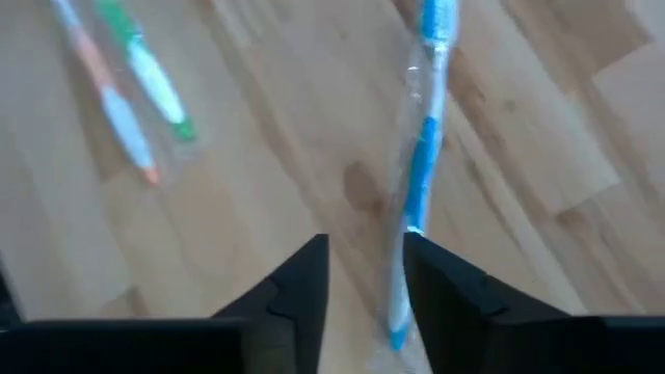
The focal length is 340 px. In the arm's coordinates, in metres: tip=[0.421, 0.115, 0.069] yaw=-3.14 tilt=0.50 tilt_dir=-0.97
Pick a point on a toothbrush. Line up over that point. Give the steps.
Toothbrush: pixel (126, 30)
Where the gripper would land: (399, 228)
Error right in the image ≈ -0.175 m
Error up in the image ≈ 0.126 m
Image right, in the arm's axes = (cos(yaw), sin(yaw)) = (cos(-3.14), sin(-3.14)) = (-1.000, -0.002)
Image up, in the arm's axes = (-sin(yaw), cos(yaw)) = (0.002, -1.000)
Move = error right × image right + error up × image up = -0.175 × (-1.000, -0.002) + 0.126 × (0.002, -1.000) = (0.175, -0.126) m
Goal = tip + move = (0.421, 0.115) + (0.175, -0.126) = (0.596, -0.011) m
Length of the move = √(0.175² + (-0.126)²) = 0.216 m
Already lined up (within 0.02 m)? 0.216 ≥ 0.02, so no
